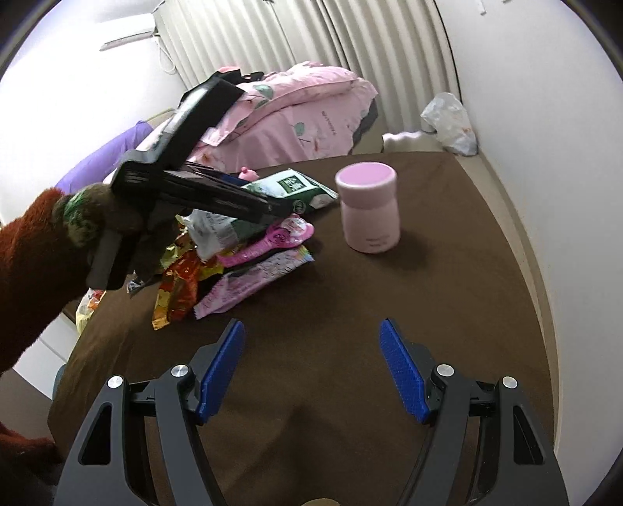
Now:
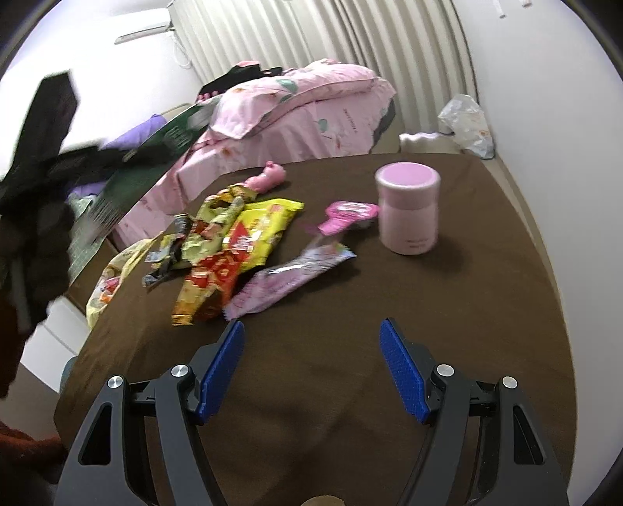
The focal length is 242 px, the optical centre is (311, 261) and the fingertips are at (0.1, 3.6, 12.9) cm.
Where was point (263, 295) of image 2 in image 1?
[228, 296]
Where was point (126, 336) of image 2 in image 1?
[111, 340]
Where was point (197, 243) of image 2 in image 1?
[171, 249]
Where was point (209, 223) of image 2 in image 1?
[183, 230]
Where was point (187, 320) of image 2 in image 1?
[164, 323]
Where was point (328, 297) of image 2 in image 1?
[289, 298]
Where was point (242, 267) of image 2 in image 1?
[212, 270]
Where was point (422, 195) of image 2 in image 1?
[379, 194]
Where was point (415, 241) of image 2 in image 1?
[375, 240]
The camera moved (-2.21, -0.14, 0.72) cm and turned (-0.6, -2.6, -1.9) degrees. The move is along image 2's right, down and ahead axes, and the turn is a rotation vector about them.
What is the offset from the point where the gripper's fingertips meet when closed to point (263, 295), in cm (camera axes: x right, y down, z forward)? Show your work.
Same point in image 1: (228, 296)
Lens distortion: too large to triangulate
Depth by eye ≈ 19.0 cm
Right of the camera = (x - centre x) × depth / focal length = (263 - 311) × 19.0 / 242 = -3.8 cm
Down from the camera = (y - centre y) × depth / focal length = (295 - 261) × 19.0 / 242 = 2.7 cm
Offset = (right, down, depth) - fingertips = (-3.8, 2.7, 19.0) - (0.1, 3.6, 12.9) = (-3.9, -0.9, 6.1) cm
Between the fingers? no
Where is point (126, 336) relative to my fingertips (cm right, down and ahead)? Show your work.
Same point in image 1: (111, 340)
Lens distortion: too large to triangulate
Depth by eye ≈ 20.9 cm
Right of the camera ≈ -21.6 cm
Down from the camera ≈ 8.6 cm
Offset = (right, down, depth) - fingertips = (-21.6, 8.6, 20.9) - (0.1, 3.6, 12.9) = (-21.7, 5.0, 8.0) cm
Between the fingers? no
